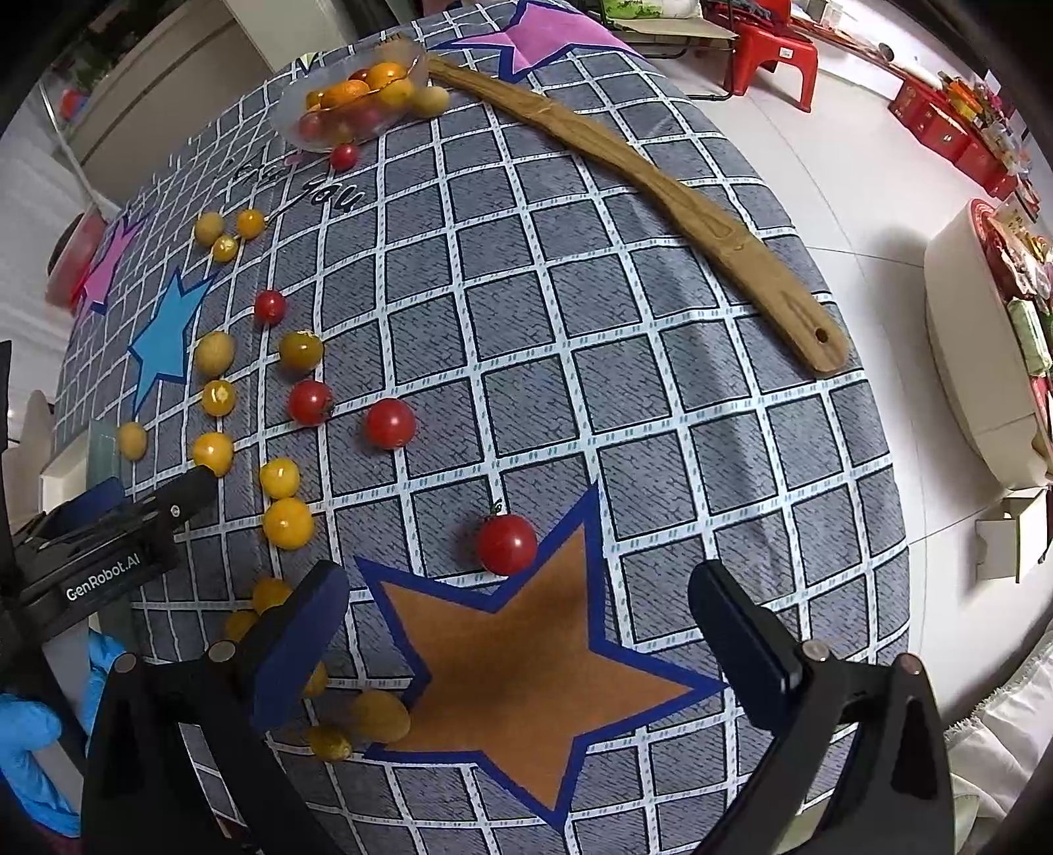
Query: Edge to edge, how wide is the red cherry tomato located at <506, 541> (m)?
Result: roughly 0.02 meters
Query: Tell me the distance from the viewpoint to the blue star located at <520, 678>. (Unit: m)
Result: roughly 0.15 meters
